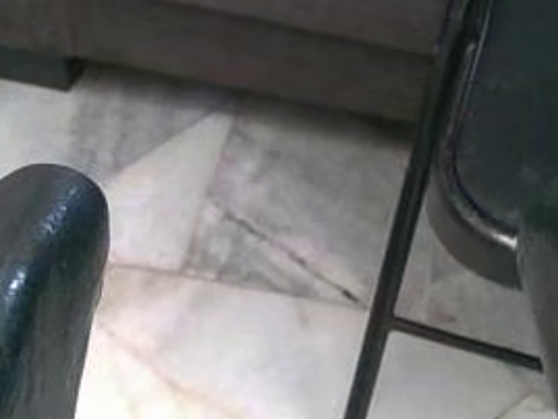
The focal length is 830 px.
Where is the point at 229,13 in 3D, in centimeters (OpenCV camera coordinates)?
(-5.7, -21.8, 92.9)

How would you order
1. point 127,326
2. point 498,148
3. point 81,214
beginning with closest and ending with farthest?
point 81,214 < point 498,148 < point 127,326

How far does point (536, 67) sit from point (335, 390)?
0.408 metres

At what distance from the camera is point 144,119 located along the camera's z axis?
111.1cm

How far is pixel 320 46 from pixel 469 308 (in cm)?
33.1

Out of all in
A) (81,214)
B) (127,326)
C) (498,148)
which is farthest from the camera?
(127,326)

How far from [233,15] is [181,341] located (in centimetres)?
36.2

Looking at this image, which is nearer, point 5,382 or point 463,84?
point 5,382

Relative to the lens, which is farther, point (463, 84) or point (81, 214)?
point (463, 84)

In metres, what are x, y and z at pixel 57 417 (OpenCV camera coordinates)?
(-0.022, 0.020, 0.082)

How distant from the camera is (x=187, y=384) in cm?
86.3

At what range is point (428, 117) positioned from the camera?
0.674 m

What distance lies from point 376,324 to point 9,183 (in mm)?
656

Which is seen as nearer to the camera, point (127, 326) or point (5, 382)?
point (5, 382)

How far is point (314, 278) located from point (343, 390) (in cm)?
14.0

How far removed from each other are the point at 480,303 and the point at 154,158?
0.434 meters

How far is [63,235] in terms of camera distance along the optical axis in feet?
0.284

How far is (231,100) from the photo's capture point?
3.732ft

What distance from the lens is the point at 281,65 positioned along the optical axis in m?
0.979

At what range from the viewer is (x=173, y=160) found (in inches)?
41.90

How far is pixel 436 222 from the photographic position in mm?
547

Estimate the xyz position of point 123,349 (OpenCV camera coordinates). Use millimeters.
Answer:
(-165, 147, 886)

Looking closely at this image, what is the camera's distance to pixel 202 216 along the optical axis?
3.303ft
